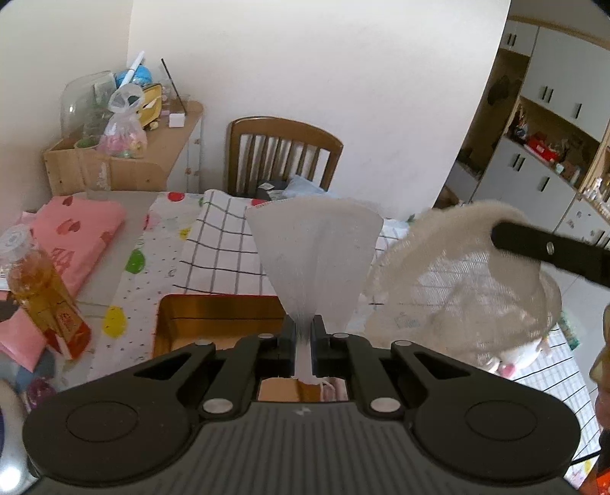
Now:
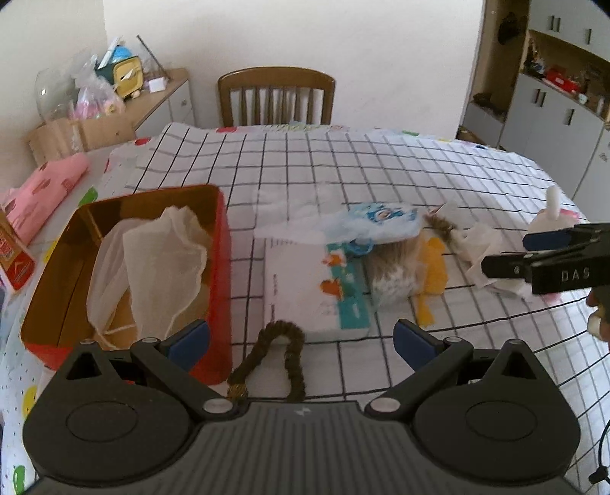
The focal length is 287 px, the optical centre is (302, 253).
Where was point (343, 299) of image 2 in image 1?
hidden
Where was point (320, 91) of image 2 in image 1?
[327, 152]
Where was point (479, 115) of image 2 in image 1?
[457, 171]
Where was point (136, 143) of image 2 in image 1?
[170, 197]
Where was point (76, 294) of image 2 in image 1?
hidden
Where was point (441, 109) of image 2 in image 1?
[428, 175]
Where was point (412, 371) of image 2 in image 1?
hidden
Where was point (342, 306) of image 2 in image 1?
hidden
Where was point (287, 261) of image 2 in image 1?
hidden
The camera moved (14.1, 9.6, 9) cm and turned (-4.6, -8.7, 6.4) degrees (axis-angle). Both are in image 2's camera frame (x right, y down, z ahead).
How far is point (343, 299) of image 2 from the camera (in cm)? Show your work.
In image 1: hidden, so can't triangulate
Estimated depth ≈ 23.3 cm
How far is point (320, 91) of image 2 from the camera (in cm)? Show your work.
In image 1: (327, 152)
Lens distortion: too large to triangulate
Estimated depth ≈ 96.5 cm
